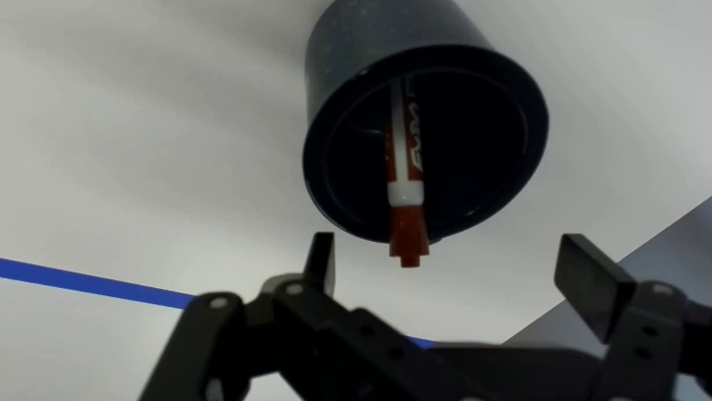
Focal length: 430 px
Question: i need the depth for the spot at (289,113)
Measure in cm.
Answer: 26.2cm

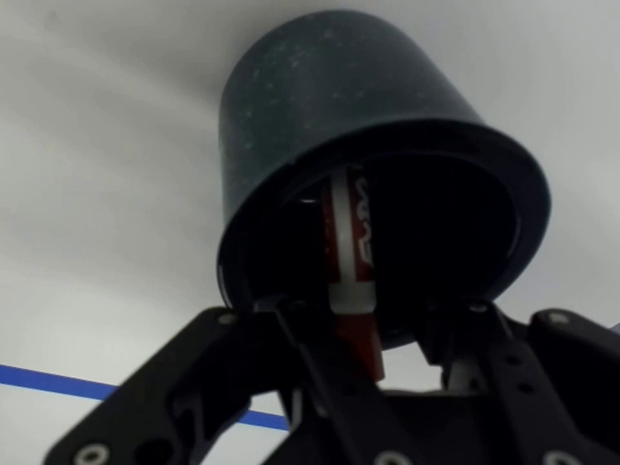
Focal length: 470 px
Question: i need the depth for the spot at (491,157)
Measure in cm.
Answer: 13.7cm

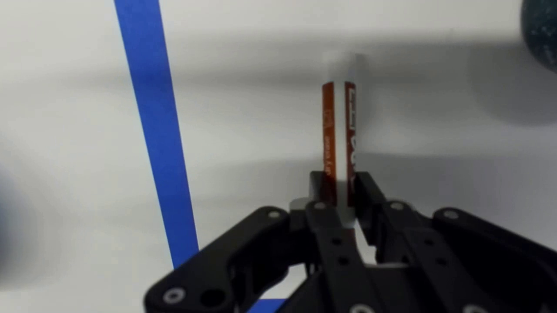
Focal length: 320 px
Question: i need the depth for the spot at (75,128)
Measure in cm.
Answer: 21.2cm

